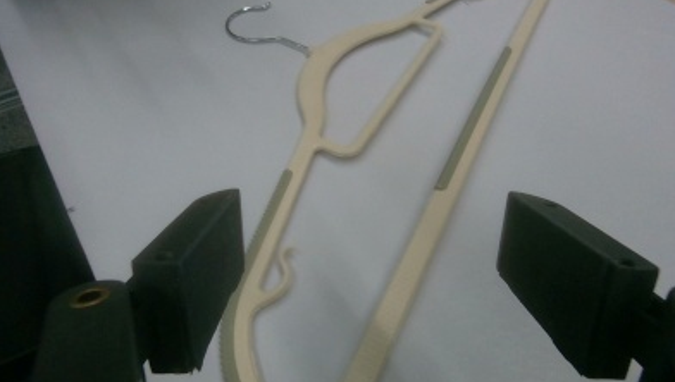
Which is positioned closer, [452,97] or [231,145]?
[231,145]

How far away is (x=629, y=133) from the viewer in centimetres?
23.5

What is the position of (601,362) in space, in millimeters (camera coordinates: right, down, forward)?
(50, 33, 71)

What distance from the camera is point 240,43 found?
0.881 feet

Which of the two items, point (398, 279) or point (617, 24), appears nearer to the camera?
point (398, 279)

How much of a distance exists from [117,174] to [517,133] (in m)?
0.232

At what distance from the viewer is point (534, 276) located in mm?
85

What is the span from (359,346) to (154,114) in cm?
17.8

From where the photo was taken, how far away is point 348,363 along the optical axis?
0.150m

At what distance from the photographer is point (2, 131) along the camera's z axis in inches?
39.54

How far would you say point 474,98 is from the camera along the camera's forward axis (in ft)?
0.806

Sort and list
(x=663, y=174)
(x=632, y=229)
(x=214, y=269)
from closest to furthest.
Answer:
(x=214, y=269)
(x=632, y=229)
(x=663, y=174)

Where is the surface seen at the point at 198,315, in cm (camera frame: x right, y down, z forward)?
(-2.7, 2.4, 7.2)

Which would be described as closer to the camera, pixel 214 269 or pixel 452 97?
pixel 214 269

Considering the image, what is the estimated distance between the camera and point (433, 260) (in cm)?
17.8

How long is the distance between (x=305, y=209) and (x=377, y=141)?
0.062 meters

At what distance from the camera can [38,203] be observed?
303mm

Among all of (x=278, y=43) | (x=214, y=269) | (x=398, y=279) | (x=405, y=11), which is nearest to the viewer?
(x=214, y=269)

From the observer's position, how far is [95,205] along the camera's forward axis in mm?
188

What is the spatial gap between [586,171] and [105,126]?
0.923 ft

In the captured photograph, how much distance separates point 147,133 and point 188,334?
180 millimetres

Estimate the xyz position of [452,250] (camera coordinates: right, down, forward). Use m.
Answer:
(0.055, 0.029, 0.182)

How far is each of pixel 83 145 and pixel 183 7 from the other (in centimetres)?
14.6
